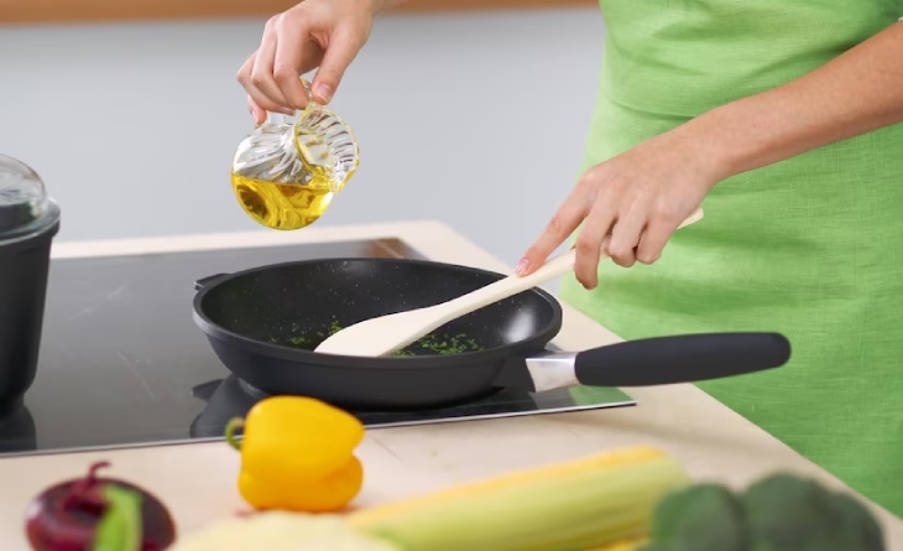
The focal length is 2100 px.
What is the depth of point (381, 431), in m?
1.550
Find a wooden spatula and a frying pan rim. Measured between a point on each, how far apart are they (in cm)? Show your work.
Wooden spatula: at (444, 312), depth ≈ 163.1 cm
Frying pan rim: at (370, 360), depth ≈ 150.5 cm
Difference across the image ≈ 6.2 cm
Depth difference = 163.1 − 150.5 = 12.6 cm
Straight-line distance = √(difference across the image² + depth difference²) = √(6.2² + 12.6²) = 14.0 cm
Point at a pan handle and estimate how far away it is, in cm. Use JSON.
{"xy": [662, 362], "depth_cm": 151.4}
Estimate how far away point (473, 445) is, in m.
1.526
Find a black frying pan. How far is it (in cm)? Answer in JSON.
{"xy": [442, 363], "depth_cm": 151.4}
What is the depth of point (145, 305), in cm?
186.3
